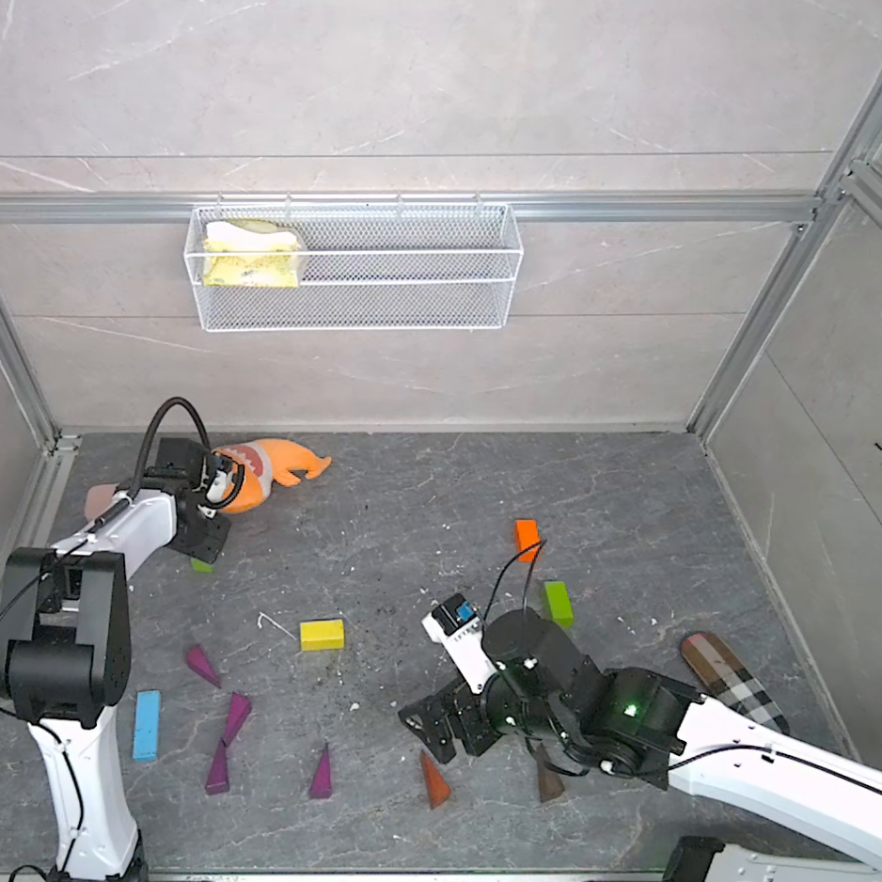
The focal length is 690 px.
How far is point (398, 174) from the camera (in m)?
0.908
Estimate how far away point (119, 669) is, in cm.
57.3
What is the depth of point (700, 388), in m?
1.206
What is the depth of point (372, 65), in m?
0.809
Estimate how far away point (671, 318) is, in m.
1.092
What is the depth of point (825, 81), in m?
0.829
